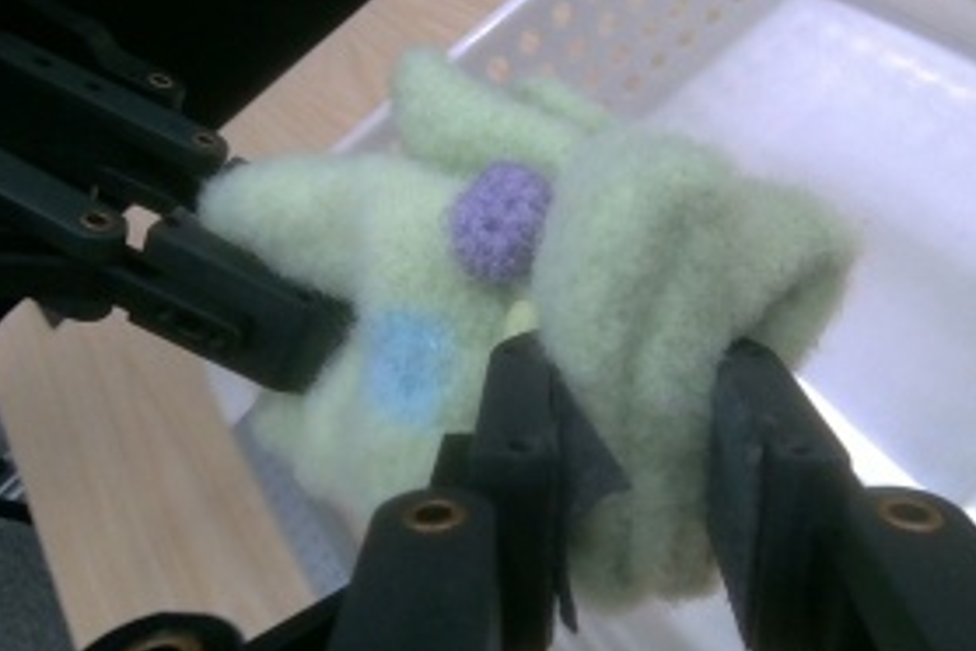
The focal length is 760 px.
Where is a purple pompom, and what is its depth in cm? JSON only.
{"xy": [498, 218], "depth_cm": 9.6}
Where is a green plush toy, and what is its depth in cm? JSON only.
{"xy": [557, 222], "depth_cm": 9.1}
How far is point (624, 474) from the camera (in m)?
0.090
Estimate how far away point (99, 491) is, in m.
0.334
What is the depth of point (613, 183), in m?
0.085
